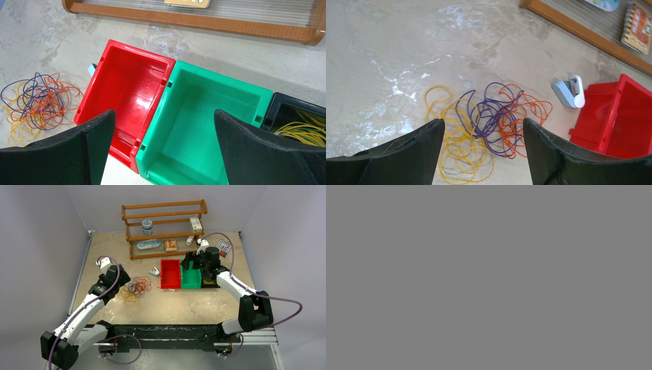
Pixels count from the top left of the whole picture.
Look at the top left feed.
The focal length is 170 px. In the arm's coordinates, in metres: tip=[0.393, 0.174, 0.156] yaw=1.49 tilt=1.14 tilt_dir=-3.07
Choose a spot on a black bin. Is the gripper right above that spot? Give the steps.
Black bin: at (296, 115)
Going straight down, the gripper lands at: (191, 122)
Error right in the picture ≈ 0.136 m
Error up in the picture ≈ 0.002 m
Picture right, in the arm's axes = (cos(yaw), sin(yaw)) = (cos(1.49), sin(1.49)) = (0.081, 0.997)
Picture up, in the arm's axes = (-sin(yaw), cos(yaw)) = (-0.997, 0.081)
Move = error right × picture right + error up × picture up = 0.136 × (0.081, 0.997) + 0.002 × (-0.997, 0.081) = (0.009, 0.136) m
Goal = tip + move = (0.393, 0.174) + (0.009, 0.136) = (0.402, 0.310) m
Distance to move = √(0.009² + 0.136²) = 0.136 m
Lined up (within 0.02 m)? 0.136 ≥ 0.02, so no
